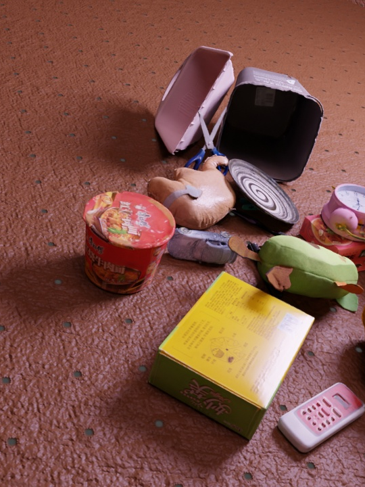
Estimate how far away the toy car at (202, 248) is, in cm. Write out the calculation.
Endpoints: (167, 247), (236, 254)
Actual size ≈ 11.7 cm
Size in pixels = √((236 - 167)² + (254 - 247)²) = 69 px
Focal length ≈ 620 px
Depth = focal length · actual size / size in pixels = 620 · 11.7 / 69 = 105.1 cm
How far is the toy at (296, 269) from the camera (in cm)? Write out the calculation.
Endpoints: (231, 249), (360, 285)
Actual size ≈ 21.6 cm
Size in pixels = √((360 - 231)² + (285 - 249)²) = 134 px
Depth = focal length · actual size / size in pixels = 620 · 21.6 / 134 = 99.9 cm
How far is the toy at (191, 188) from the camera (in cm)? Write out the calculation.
Endpoints: (147, 190), (228, 162)
Actual size ≈ 16.0 cm
Size in pixels = √((228 - 147)² + (190 - 162)²) = 86 px
Depth = focal length · actual size / size in pixels = 620 · 16.0 / 86 = 115.3 cm
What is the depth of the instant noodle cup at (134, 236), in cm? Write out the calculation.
Endpoints: (127, 191), (127, 294)
Actual size ≈ 15.7 cm
Size in pixels = 294 - 191 = 103 px
Depth = focal length · actual size / size in pixels = 620 · 15.7 / 103 = 94.5 cm
